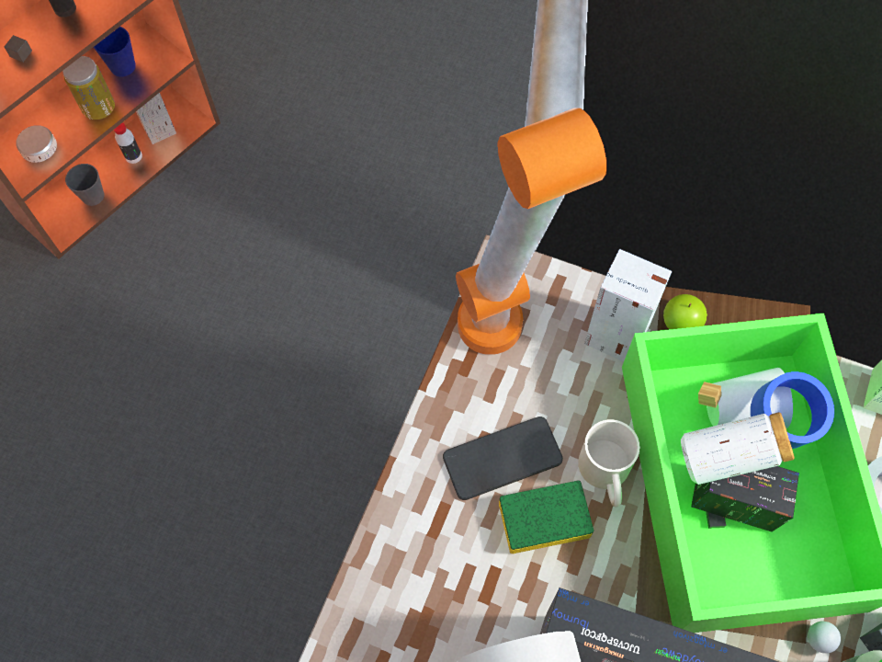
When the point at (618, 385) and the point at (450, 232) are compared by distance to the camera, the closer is the point at (618, 385).
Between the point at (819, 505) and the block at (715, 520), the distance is fifteen centimetres.
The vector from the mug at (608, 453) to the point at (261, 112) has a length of one hundred seventy-one centimetres.
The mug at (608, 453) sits one hundred forty-seven centimetres from the camera.
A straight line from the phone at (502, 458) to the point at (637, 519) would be twenty centimetres long.
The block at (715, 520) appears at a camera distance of one hundred forty-one centimetres.
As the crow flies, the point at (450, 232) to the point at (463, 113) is thirty-seven centimetres.
